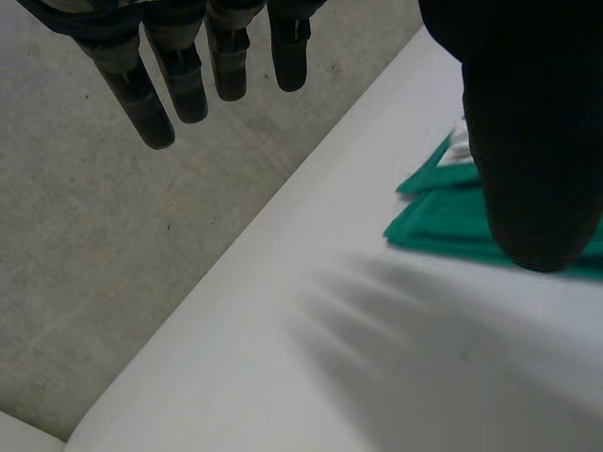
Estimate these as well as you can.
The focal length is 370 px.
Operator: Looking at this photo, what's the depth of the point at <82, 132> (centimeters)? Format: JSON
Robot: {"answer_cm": 55.1}
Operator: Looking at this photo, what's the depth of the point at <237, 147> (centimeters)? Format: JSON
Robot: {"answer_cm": 64.4}
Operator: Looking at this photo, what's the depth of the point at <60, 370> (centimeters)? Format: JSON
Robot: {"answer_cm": 57.0}
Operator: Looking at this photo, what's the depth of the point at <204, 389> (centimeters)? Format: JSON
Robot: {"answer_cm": 40.1}
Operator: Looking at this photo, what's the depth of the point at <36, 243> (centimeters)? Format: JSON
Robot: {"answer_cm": 54.1}
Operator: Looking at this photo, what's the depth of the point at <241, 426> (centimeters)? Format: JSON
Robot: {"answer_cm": 32.5}
